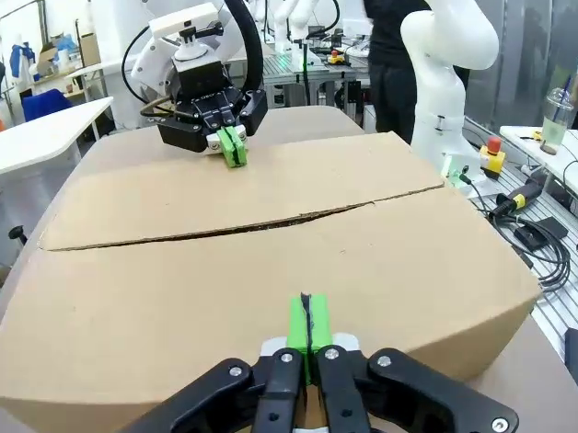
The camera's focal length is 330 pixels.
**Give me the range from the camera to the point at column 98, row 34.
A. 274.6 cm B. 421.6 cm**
A

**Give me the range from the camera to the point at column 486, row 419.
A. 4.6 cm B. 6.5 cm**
B

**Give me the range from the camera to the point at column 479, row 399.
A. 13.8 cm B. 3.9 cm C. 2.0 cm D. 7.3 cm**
D

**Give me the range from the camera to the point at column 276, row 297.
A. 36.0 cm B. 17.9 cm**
B

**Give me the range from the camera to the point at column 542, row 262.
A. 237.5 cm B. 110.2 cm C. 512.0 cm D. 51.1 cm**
D

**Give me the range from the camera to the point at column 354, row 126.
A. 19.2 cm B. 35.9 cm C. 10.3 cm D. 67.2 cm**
D

